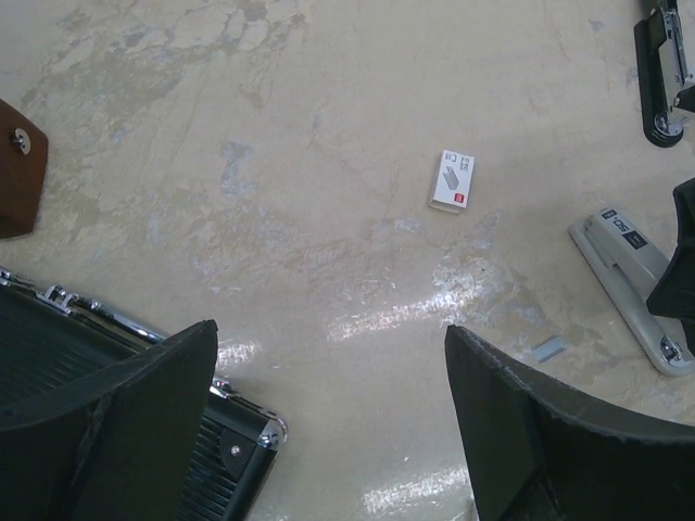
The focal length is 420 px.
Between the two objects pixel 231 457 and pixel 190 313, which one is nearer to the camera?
pixel 231 457

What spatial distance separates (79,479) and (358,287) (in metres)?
0.300

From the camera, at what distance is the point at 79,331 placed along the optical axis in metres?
0.289

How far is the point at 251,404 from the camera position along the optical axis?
1.021ft

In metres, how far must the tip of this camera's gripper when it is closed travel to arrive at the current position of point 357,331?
0.211

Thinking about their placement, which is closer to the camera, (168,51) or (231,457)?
(231,457)

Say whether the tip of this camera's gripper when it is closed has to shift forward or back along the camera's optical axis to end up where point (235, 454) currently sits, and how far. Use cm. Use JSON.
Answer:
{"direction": "forward", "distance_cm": 11.8}

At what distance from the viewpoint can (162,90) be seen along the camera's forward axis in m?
0.411

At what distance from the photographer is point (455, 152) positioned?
40.9 centimetres

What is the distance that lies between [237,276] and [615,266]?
1.082ft

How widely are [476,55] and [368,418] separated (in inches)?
14.83

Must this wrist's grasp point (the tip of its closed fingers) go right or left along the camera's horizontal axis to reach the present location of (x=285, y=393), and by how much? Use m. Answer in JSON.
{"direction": "left", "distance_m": 0.048}

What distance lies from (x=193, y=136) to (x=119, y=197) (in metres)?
0.087

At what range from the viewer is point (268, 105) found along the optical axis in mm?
413

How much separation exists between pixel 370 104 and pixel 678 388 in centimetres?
37.5

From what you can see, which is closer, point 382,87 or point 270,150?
point 270,150

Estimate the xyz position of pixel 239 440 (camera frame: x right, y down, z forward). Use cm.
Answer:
(-7.3, 11.2, 26.9)

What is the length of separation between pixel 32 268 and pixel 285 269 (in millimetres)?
215

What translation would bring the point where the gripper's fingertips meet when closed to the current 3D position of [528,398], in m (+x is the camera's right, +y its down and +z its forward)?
(0.043, 0.002, -0.065)

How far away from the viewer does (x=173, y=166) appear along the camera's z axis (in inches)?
15.32

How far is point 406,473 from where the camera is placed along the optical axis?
0.327 meters

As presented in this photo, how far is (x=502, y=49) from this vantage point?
0.447 metres

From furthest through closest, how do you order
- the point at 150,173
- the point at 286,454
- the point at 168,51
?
the point at 168,51, the point at 150,173, the point at 286,454

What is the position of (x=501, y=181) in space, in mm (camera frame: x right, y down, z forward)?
(140, -78, 402)

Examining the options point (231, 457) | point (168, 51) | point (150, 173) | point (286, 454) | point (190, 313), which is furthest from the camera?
point (168, 51)

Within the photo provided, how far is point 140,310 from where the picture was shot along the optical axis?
0.351 metres

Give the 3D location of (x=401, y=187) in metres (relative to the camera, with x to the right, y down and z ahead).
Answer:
(0.044, -0.072, 0.395)
